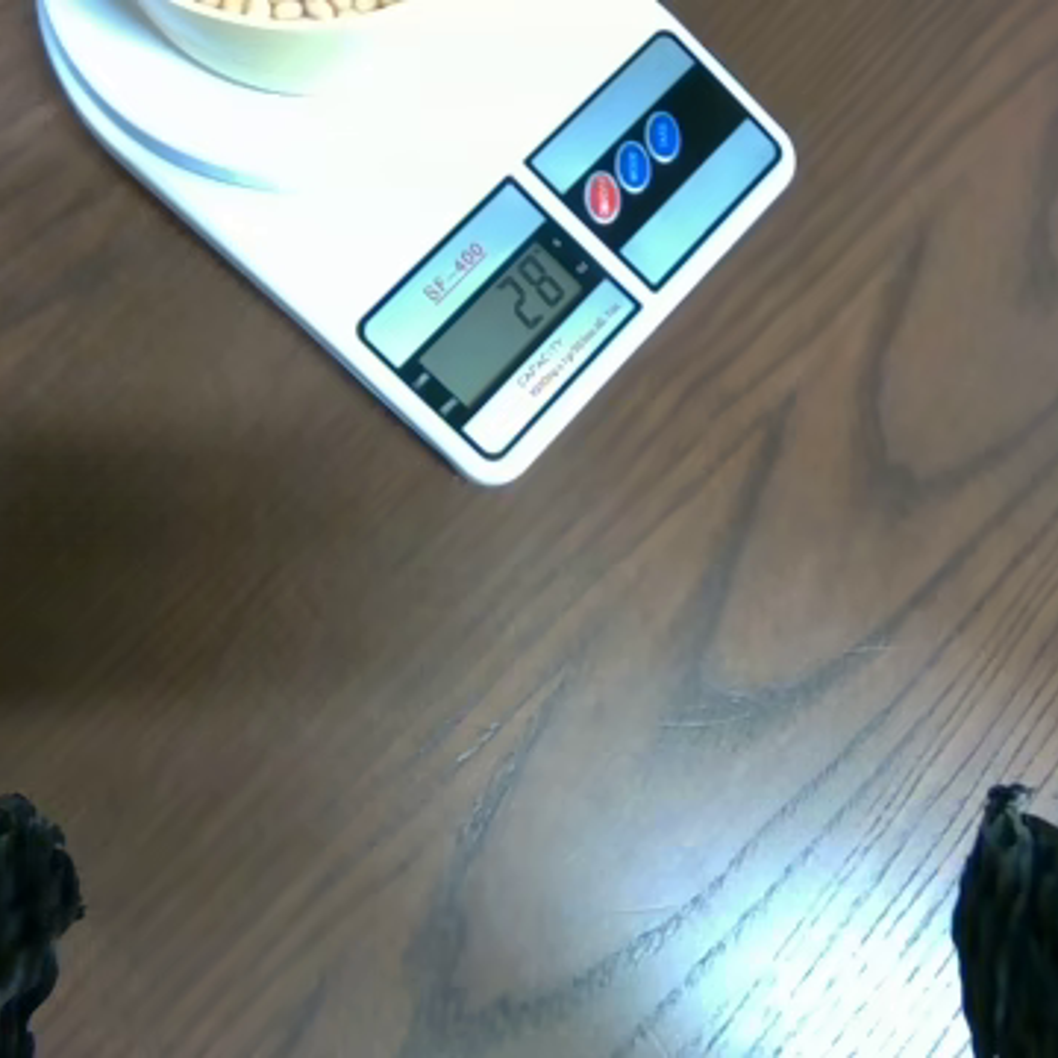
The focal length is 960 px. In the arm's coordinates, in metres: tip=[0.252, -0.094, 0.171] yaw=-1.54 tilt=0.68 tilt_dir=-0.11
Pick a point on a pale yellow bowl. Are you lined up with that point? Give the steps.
Pale yellow bowl: at (295, 57)
Spot straight below the gripper: (446, 782)
Offset right in the image: about -0.045 m
Offset up in the image: about 0.177 m
Image right, in the arm's axes = (cos(yaw), sin(yaw)) = (cos(-1.54), sin(-1.54)) = (0.031, -1.000)
Image up, in the arm's axes = (-sin(yaw), cos(yaw)) = (1.000, 0.031)
Move = offset right * image right + offset up * image up = -0.045 * (0.031, -1.000) + 0.177 * (1.000, 0.031) = (0.176, 0.050) m
Goal = tip + move = (0.252, -0.094) + (0.176, 0.050) = (0.428, -0.044) m
Distance to move = sqrt(0.176^2 + 0.050^2) = 0.183 m
Lined up (within 0.02 m)? 0.183 >= 0.02, so no
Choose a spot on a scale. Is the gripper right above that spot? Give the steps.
Scale: at (486, 207)
Spot straight below the gripper: (446, 782)
Offset right in the image: about 0.006 m
Offset up in the image: about 0.165 m
Image right, in the arm's axes = (cos(yaw), sin(yaw)) = (cos(-1.54), sin(-1.54)) = (0.031, -1.000)
Image up, in the arm's axes = (-sin(yaw), cos(yaw)) = (1.000, 0.031)
Move = offset right * image right + offset up * image up = 0.006 * (0.031, -1.000) + 0.165 * (1.000, 0.031) = (0.165, -0.001) m
Goal = tip + move = (0.252, -0.094) + (0.165, -0.001) = (0.417, -0.095) m
Distance to move = sqrt(0.165^2 + (-0.001)^2) = 0.165 m
Lined up (within 0.02 m)? 0.165 >= 0.02, so no
